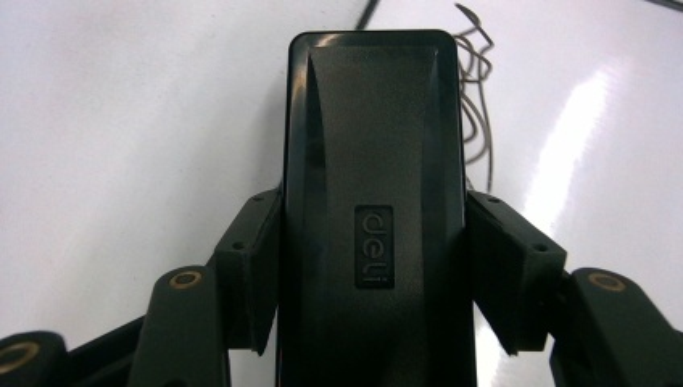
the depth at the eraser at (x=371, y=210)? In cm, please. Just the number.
8.1
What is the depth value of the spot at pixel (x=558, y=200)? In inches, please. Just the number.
4.7
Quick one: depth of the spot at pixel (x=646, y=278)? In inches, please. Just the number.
4.4
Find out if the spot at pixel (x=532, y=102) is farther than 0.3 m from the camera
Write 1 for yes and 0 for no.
0
